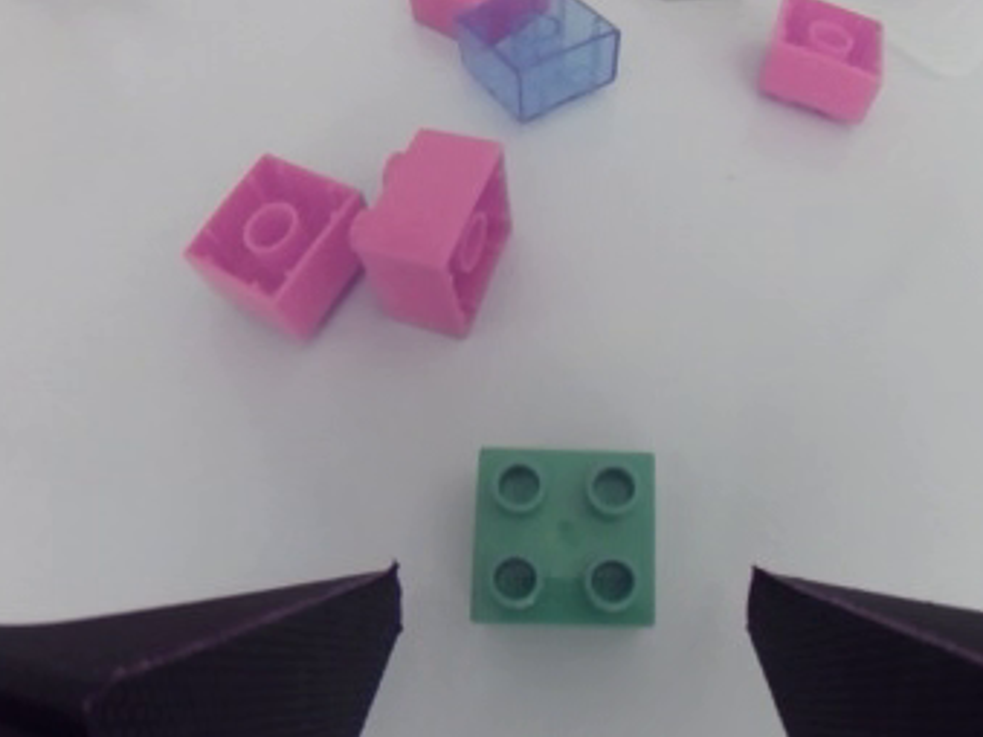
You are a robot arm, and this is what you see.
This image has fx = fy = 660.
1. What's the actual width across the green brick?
3.1 centimeters
